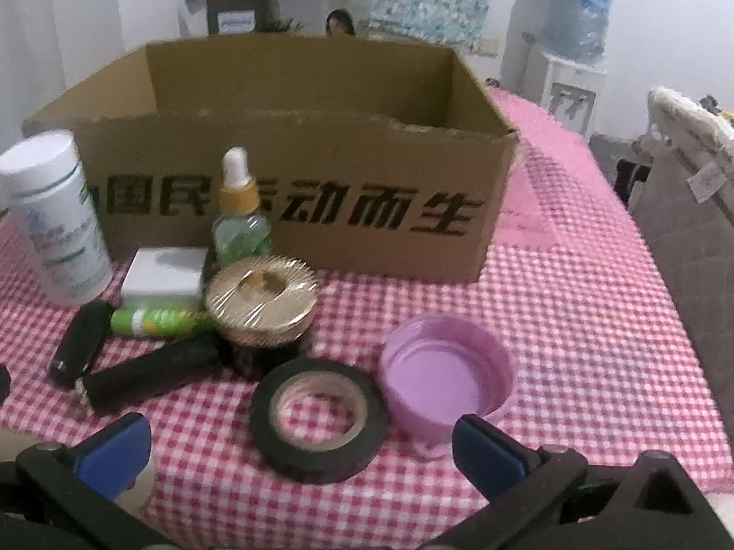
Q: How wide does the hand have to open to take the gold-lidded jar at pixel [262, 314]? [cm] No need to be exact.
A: around 6 cm
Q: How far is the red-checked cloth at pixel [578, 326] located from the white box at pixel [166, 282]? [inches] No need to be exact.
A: around 11 in
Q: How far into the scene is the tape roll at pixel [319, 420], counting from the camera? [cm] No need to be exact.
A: around 24 cm
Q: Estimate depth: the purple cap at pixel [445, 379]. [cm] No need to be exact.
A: around 25 cm
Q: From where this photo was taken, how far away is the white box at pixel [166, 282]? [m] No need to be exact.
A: around 0.28 m
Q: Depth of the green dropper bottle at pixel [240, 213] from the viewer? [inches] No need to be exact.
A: around 10 in
